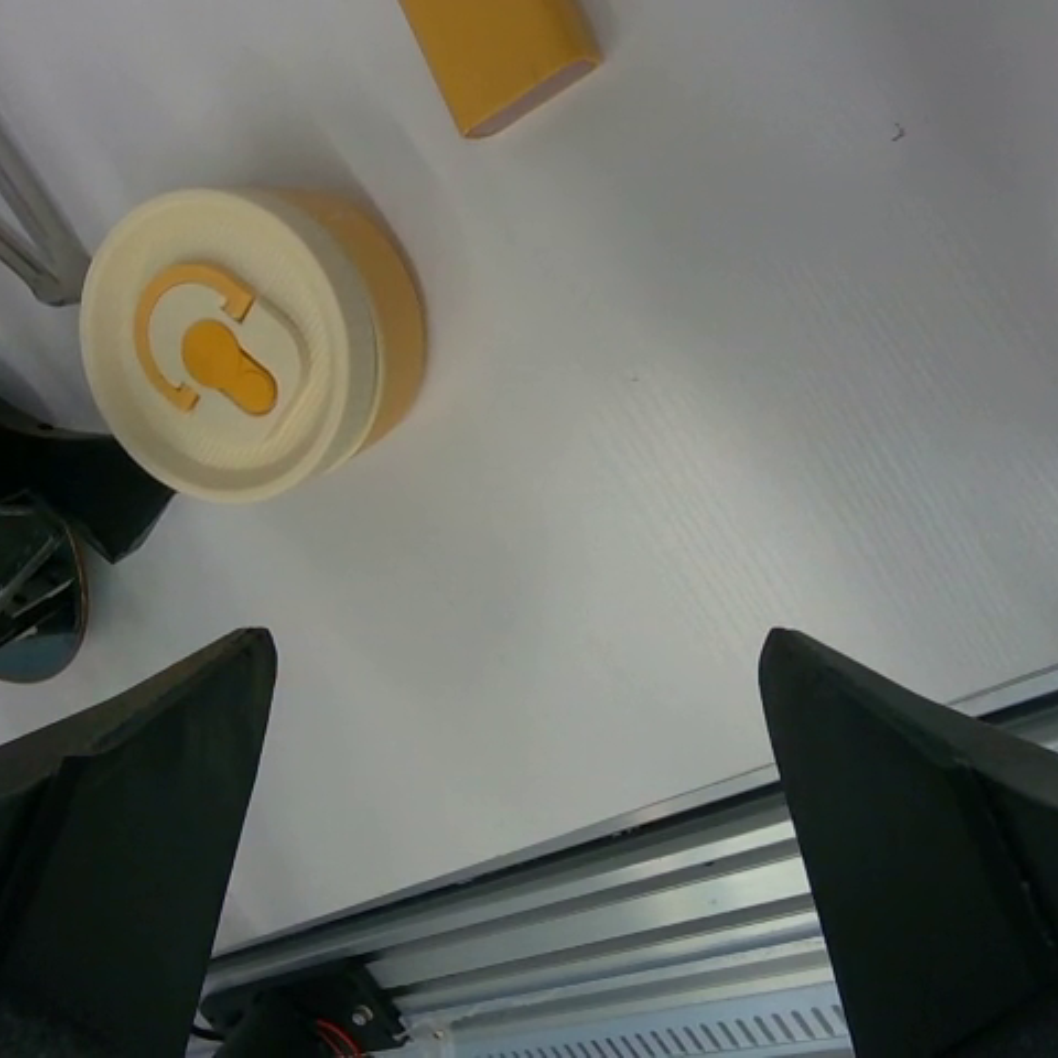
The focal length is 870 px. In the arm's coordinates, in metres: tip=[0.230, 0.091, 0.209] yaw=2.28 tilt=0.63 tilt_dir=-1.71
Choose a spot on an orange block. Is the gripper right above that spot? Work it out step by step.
Orange block: at (499, 56)
Going straight down, the gripper lands at: (759, 392)
Offset right in the picture ≈ -0.088 m
Offset up in the picture ≈ 0.111 m
Picture right, in the arm's axes = (cos(yaw), sin(yaw)) = (cos(2.28), sin(2.28)) = (-0.651, 0.759)
Picture up, in the arm's axes = (-sin(yaw), cos(yaw)) = (-0.759, -0.651)
Move = offset right · picture right + offset up · picture up = -0.088 · (-0.651, 0.759) + 0.111 · (-0.759, -0.651) = (-0.027, -0.139) m
Target = tip + move = (0.230, 0.091) + (-0.027, -0.139) = (0.203, -0.048) m
Length of the move = √((-0.027)² + (-0.139)²) = 0.142 m
Lined up (within 0.02 m)? 0.142 ≥ 0.02, so no
